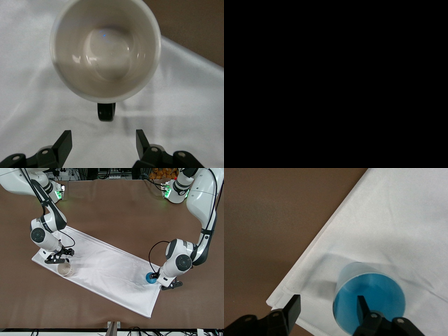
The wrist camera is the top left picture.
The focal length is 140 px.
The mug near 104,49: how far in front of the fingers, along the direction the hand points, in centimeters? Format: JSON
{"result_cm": 4.2}
